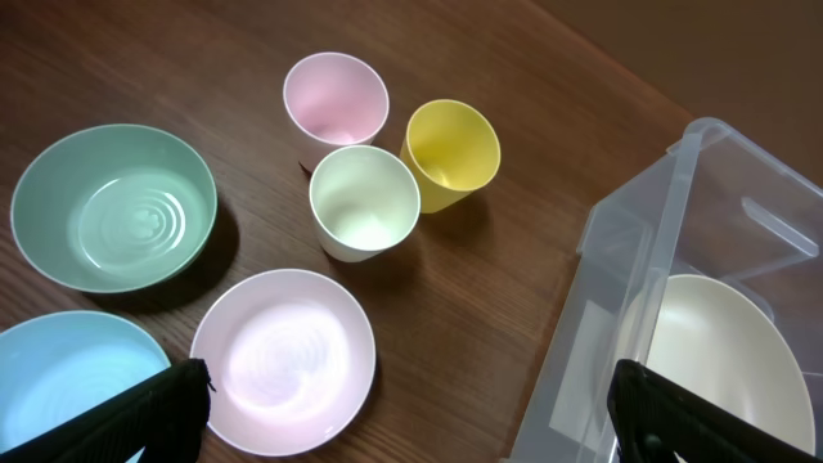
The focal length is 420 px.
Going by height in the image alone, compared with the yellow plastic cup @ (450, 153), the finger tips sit lower.
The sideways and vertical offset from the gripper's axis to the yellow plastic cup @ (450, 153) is 3.5 cm right and 3.0 cm down.
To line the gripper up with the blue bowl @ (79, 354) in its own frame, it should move 22.5 cm left and 12.4 cm down.
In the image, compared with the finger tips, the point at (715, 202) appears higher.
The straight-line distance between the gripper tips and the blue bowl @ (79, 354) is 29.4 cm.
